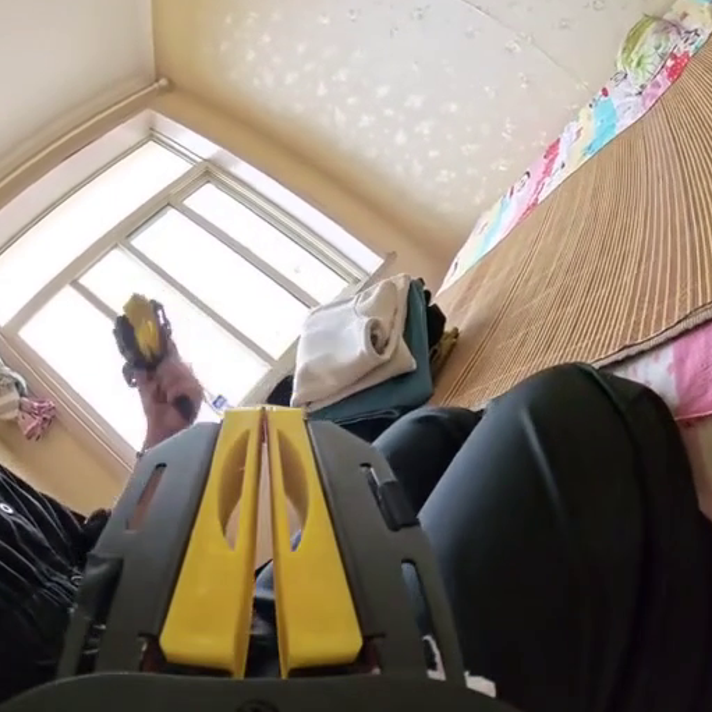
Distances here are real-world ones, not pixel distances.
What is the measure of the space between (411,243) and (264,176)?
121.4cm

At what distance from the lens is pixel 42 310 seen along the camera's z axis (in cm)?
211.0

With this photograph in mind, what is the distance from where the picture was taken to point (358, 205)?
2.911 m

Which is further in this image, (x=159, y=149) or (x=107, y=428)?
(x=159, y=149)

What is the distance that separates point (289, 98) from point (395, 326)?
2.511m

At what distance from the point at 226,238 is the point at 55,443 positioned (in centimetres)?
189.4

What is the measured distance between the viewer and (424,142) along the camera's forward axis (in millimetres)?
2381

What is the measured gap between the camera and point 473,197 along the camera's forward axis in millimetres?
2480

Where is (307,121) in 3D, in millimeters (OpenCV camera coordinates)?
(-267, -1743, 2658)

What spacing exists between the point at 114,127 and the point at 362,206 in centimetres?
212.8

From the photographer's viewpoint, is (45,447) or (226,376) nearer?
(45,447)

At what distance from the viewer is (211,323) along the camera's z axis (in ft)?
8.130

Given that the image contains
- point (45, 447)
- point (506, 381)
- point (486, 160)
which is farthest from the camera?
point (486, 160)

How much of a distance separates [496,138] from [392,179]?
2.686 feet

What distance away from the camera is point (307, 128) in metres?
2.698

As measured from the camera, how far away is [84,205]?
2.523 meters

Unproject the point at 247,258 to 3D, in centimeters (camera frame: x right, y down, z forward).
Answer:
(-76.9, -73.5, 277.0)

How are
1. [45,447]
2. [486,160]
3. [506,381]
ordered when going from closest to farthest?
[506,381] → [45,447] → [486,160]

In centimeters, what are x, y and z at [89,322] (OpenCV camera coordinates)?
(-174.4, -28.7, 219.3)

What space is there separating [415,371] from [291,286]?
2.056 metres

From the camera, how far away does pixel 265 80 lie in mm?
2509

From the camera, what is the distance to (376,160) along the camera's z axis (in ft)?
8.696

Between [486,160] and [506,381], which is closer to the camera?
[506,381]
